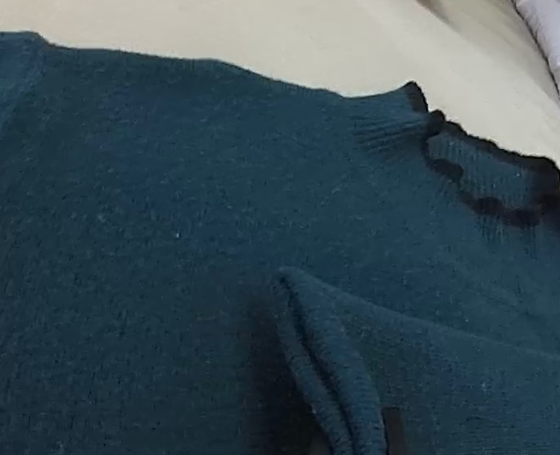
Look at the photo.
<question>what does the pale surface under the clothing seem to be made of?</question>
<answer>fabric</answer>
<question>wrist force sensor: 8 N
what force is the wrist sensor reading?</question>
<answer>8 N</answer>
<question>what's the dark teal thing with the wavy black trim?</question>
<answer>a knit sweater</answer>
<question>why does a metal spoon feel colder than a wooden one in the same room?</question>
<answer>metal conducts heat away from your hand faster than wood does.</answer>
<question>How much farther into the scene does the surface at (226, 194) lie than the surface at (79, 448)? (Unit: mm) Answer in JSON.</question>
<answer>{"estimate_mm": 55}</answer>
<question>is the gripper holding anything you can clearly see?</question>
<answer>not that i can clearly see</answer>
